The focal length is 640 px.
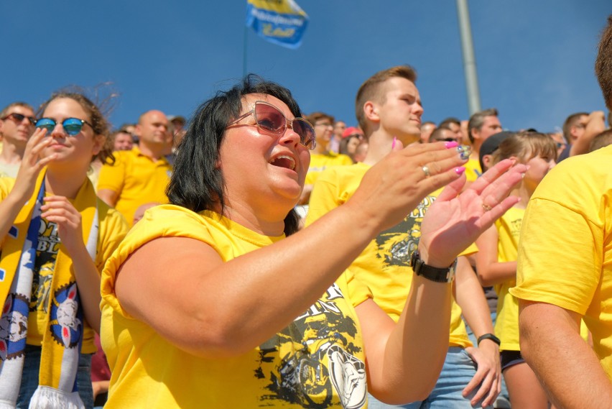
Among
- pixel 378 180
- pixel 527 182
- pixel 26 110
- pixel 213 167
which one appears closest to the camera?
pixel 378 180

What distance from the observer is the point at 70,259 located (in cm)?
329

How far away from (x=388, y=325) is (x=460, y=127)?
279 inches

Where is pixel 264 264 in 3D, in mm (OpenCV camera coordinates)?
(-89, 130, 1388)

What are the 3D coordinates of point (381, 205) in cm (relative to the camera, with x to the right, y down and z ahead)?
(17, 0, 142)

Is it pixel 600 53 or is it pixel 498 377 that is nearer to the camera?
pixel 600 53

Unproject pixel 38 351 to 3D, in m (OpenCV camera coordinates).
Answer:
(-1.31, 0.72, 3.14)

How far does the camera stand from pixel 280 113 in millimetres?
2125

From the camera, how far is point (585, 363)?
163 centimetres

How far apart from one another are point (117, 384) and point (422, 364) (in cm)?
88

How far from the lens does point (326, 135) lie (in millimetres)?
8539

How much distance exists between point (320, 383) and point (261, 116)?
0.86 m

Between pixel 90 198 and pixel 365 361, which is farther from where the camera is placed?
pixel 90 198

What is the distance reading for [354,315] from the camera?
2014mm

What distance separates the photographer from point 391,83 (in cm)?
427

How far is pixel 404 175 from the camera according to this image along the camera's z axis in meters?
1.42

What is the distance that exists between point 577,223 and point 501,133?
3742 mm

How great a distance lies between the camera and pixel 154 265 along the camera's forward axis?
1565mm

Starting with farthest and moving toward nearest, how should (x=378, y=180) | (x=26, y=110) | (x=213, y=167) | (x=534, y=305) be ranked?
(x=26, y=110) > (x=213, y=167) > (x=534, y=305) > (x=378, y=180)

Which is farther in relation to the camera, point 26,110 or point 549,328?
point 26,110

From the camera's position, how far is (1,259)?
3156 mm

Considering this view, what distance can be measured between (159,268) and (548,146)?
143 inches

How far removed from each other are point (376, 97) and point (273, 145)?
2364 mm
